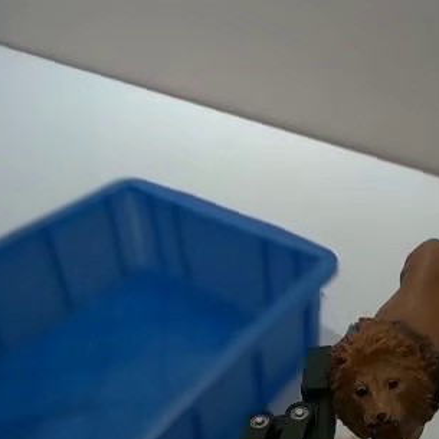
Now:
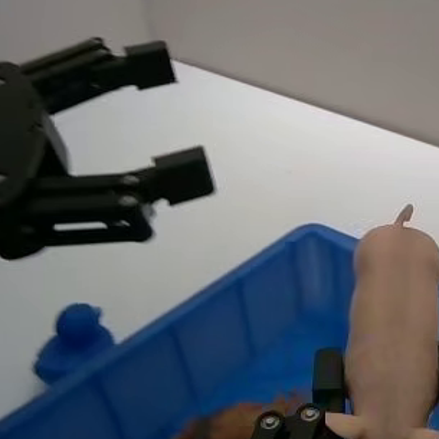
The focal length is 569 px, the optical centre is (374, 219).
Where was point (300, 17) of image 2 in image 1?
[137, 2]
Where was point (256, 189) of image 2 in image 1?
[89, 165]
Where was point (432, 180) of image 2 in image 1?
[268, 155]
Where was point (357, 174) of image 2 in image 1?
[195, 151]
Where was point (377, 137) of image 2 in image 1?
[218, 119]
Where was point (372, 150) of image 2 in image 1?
[211, 130]
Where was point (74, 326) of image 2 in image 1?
out of view
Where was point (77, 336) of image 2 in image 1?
out of view
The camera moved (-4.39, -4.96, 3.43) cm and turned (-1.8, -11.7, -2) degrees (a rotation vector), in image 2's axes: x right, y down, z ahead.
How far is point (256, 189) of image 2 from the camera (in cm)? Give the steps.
Match in image 1: (89, 165)
Lens distortion: small
Without the rotation = (89, 165) rotated by (1.8, 11.7, 2) degrees = (224, 144)
Shift in y = 144 − 189 = -45 px
Pixels from centre = 144 − 219 = -75 px
Depth = (focal length × move down − pixels from centre × move ahead) / shift = (569 × (-4.96) − (-75) × 3.43) / (-45) = (-2822.24 − (-257.25)) / (-45) = -2564.99 / (-45) = 57.0 cm
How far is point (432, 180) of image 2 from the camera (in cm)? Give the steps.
Match in image 1: (268, 155)
Lens distortion: small
Without the rotation = (268, 155) rotated by (1.8, 11.7, 2) degrees = (388, 136)
Shift in x = 388 − 432 = -44 px
Pixels from centre = 388 − 374 = 14 px
Depth = (focal length × move right − pixels from centre × move ahead) / shift = (569 × (-4.39) − 14 × 3.43) / (-44) = (-2497.91 − 48.02) / (-44) = -2545.93 / (-44) = 57.9 cm
